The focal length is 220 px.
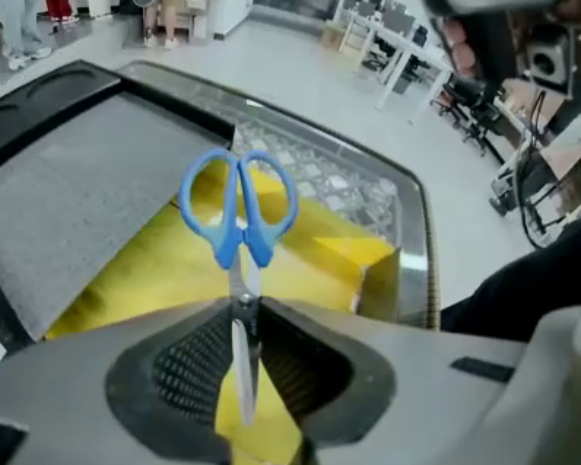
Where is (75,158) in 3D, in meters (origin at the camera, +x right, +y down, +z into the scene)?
(-0.166, -0.052, 0.114)

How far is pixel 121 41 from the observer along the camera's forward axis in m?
1.410

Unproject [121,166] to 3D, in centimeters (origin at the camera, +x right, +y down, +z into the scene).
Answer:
(-12.4, -4.6, 12.8)

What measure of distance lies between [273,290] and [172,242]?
0.098 meters

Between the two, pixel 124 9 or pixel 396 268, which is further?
pixel 124 9

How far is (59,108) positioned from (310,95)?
2254mm

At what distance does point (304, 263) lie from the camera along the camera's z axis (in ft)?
0.710

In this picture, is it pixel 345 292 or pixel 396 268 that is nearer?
pixel 396 268

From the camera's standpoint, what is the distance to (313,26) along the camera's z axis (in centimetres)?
365.1

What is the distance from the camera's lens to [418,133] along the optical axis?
2283 millimetres

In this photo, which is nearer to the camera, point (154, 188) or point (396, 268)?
point (154, 188)

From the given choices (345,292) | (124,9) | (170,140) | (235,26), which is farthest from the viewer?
(235,26)

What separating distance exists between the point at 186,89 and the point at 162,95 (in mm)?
203

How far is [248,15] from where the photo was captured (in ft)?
10.629

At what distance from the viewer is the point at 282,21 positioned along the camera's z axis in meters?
3.525

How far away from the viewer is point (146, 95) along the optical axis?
0.527 feet

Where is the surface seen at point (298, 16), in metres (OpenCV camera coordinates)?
(0.414, -4.644, 3.476)

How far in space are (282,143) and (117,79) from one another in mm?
234

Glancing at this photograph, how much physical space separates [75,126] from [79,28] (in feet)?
9.552

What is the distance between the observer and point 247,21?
3.028 meters

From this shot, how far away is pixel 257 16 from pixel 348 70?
2.796 m

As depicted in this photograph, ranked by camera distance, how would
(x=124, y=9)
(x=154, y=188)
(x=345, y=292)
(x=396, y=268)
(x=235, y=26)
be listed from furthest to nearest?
(x=235, y=26), (x=124, y=9), (x=345, y=292), (x=396, y=268), (x=154, y=188)

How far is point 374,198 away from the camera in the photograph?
31.3cm
